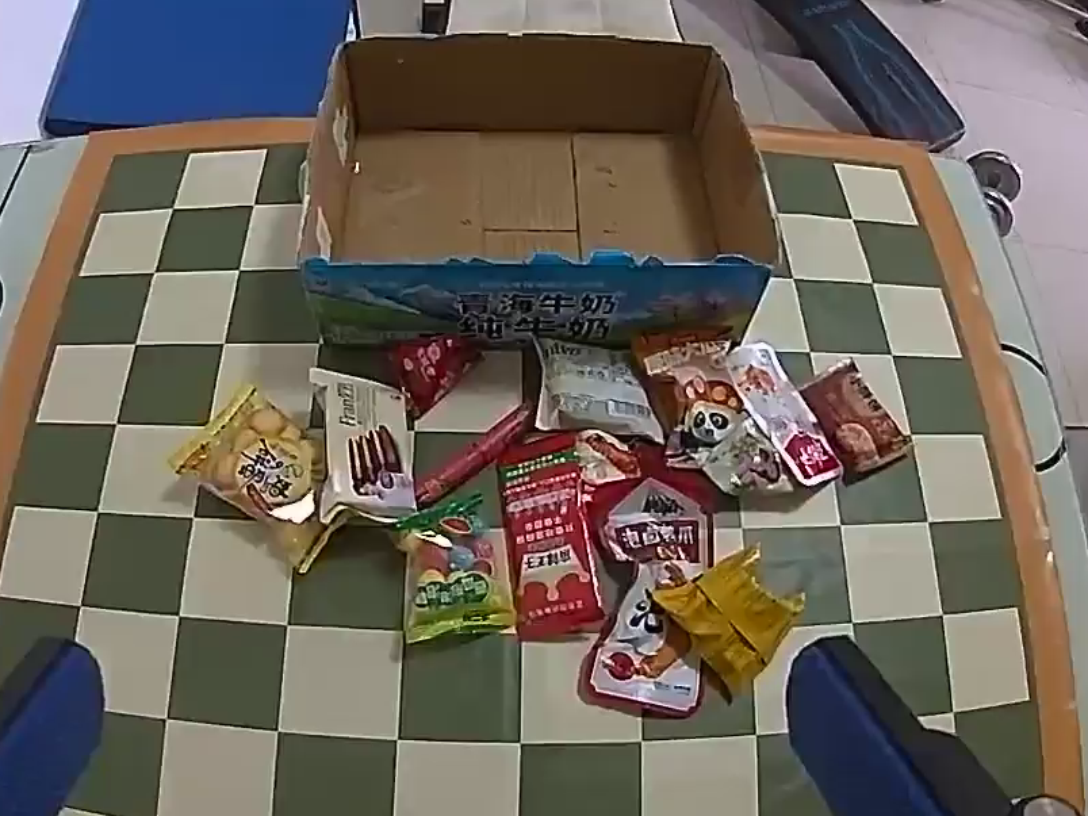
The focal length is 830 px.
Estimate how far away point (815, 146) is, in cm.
73.7
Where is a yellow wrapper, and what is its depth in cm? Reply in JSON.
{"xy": [732, 615], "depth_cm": 49.3}
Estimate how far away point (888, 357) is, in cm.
61.8
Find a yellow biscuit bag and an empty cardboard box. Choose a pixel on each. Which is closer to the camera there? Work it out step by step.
Yellow biscuit bag: pixel (252, 472), depth ≈ 55.6 cm
Empty cardboard box: pixel (531, 183), depth ≈ 70.7 cm
Depths: 55.6 < 70.7
Closer: yellow biscuit bag
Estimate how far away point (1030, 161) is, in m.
1.707
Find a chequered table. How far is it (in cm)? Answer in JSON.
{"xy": [299, 777], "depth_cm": 48.5}
